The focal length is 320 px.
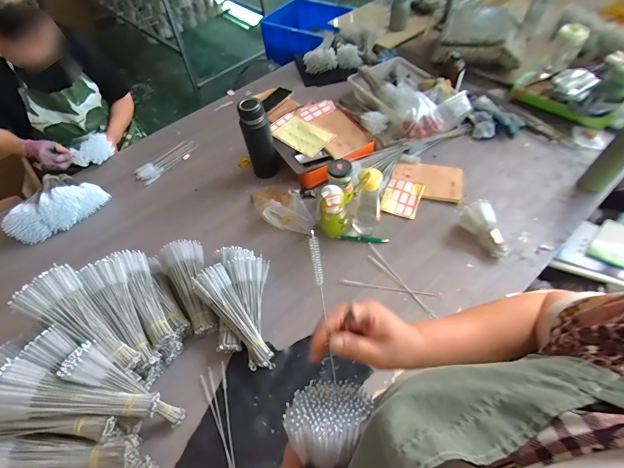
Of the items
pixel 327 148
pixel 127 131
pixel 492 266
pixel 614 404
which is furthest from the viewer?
pixel 127 131

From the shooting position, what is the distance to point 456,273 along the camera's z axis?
2.611 feet

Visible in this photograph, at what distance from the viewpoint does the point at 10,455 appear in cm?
51.7

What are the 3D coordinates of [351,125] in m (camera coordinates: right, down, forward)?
(0.126, -0.344, 1.029)

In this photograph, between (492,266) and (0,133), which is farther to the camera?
(0,133)

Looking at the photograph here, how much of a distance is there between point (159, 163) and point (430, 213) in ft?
2.847

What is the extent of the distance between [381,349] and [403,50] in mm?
1429

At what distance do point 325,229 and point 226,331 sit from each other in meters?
0.343

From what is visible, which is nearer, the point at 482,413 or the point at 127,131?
the point at 482,413

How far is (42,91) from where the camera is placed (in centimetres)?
104.3

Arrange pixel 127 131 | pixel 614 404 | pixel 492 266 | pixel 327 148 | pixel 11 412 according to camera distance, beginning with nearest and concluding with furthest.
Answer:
pixel 614 404
pixel 11 412
pixel 492 266
pixel 327 148
pixel 127 131

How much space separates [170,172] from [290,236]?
489 mm

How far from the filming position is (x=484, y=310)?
41.7 cm

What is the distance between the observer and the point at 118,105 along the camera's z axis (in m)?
1.247

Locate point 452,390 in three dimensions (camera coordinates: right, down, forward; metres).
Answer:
(0.108, 0.120, 0.248)

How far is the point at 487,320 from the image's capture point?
39.6cm

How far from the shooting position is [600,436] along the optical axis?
0.176 m

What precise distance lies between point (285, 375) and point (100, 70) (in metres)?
1.217

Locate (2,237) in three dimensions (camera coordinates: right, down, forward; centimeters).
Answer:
(-90.4, 1.1, 94.4)

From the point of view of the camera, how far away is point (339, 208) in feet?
2.535

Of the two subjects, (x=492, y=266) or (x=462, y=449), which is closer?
(x=462, y=449)

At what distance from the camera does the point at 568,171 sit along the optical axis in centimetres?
102.7

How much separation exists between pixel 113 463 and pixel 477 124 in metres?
1.295
